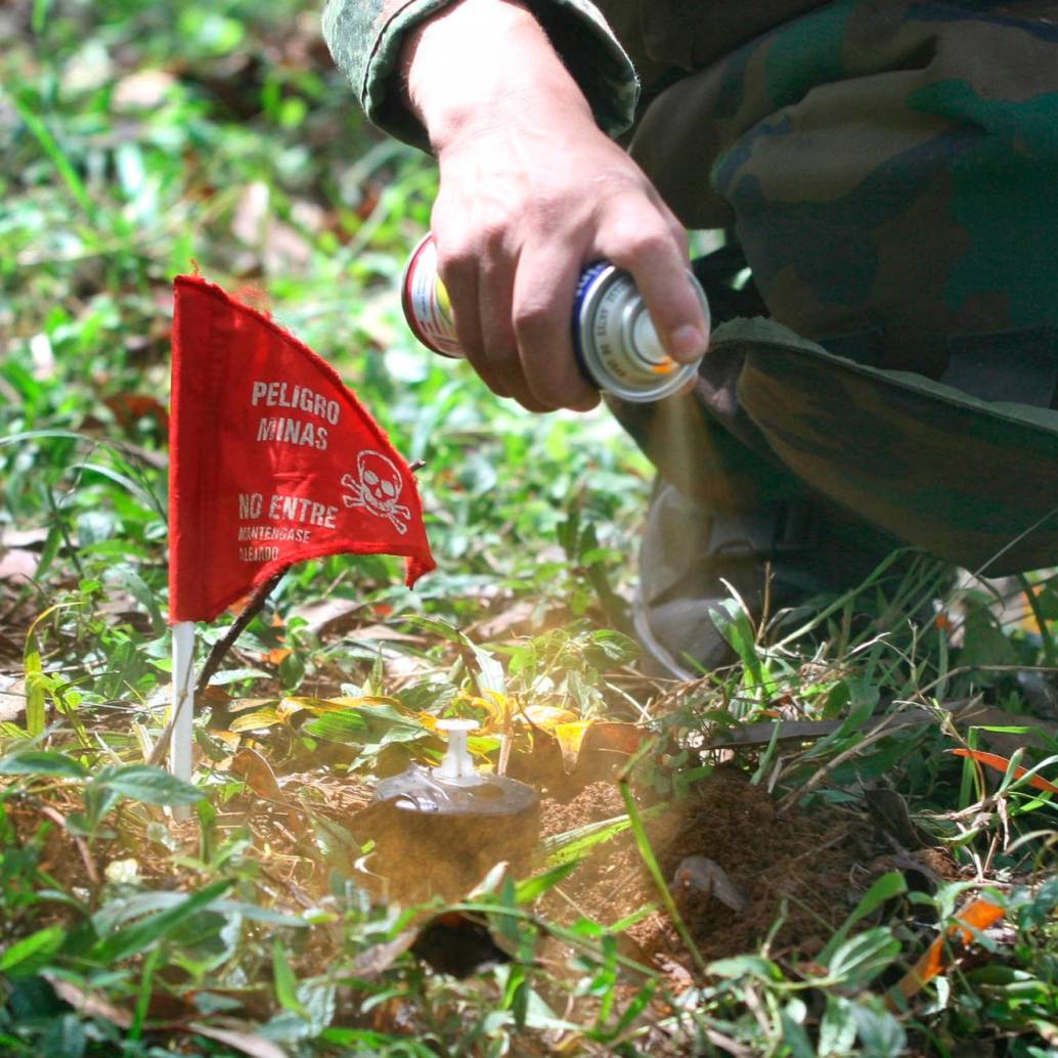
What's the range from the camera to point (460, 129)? about 102.2 cm
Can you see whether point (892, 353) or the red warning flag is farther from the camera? point (892, 353)
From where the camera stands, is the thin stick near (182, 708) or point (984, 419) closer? the thin stick near (182, 708)
